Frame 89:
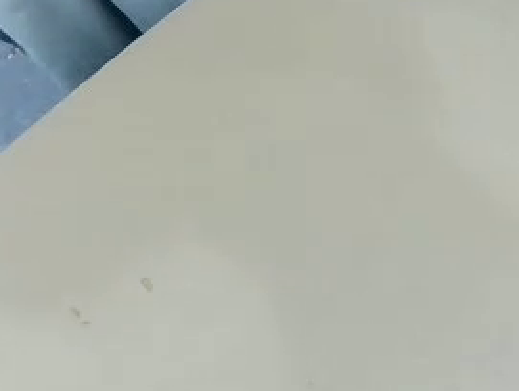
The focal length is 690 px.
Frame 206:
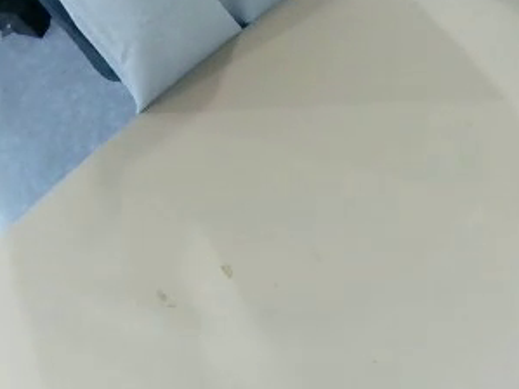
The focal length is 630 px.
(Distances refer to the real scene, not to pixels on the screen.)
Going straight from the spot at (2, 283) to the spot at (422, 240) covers 37.6 centimetres.
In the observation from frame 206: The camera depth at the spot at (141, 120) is 57.3 centimetres.
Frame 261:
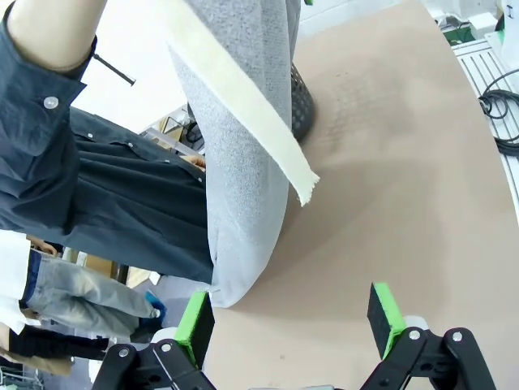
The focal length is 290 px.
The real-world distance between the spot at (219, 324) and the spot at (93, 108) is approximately 262.3 centimetres.
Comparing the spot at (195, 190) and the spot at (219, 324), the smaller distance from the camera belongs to the spot at (219, 324).
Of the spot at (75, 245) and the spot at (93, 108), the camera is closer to the spot at (75, 245).
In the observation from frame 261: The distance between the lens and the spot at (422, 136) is 45.1 centimetres.
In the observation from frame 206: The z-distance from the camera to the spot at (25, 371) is 50.5 centimetres.
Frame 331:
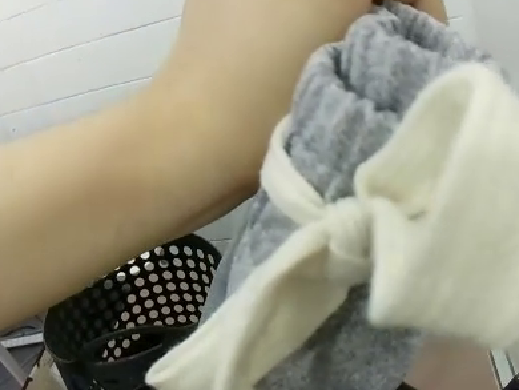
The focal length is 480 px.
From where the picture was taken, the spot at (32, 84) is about 171.2 centimetres away.
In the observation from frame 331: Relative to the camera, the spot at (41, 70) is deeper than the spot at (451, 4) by 23.1 centimetres.
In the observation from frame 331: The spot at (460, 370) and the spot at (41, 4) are 171.6 centimetres apart.
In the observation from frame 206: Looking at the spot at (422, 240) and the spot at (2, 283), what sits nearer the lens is the spot at (422, 240).
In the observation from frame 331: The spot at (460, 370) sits 57.1 centimetres from the camera.
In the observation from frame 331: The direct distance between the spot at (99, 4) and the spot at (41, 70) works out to 36.4 centimetres.
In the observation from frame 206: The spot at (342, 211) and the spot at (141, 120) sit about 21.2 centimetres from each other.
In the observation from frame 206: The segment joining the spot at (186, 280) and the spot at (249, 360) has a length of 8.5 centimetres.
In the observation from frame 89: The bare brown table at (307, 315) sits 45.3 centimetres from the camera.
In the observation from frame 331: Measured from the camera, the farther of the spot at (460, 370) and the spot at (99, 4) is the spot at (99, 4).
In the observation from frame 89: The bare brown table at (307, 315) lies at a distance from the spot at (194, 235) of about 10.1 centimetres.
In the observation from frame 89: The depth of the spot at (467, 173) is 47.4 centimetres.
